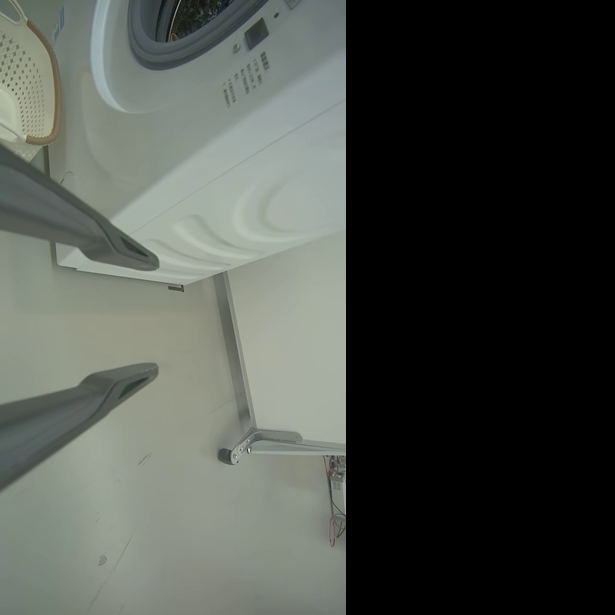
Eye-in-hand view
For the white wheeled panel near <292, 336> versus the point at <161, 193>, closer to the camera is the point at <161, 193>.
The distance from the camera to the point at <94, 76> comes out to 16 inches.
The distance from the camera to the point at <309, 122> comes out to 9 inches.
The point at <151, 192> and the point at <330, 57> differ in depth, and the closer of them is the point at <330, 57>.
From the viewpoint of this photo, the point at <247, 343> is 38 inches away.
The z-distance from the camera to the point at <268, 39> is 8 inches.
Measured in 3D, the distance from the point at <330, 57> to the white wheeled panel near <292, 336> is 33 inches.
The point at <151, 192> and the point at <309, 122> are 7 inches apart.
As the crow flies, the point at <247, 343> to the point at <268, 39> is 36 inches.
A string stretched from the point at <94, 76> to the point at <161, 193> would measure 12 inches.
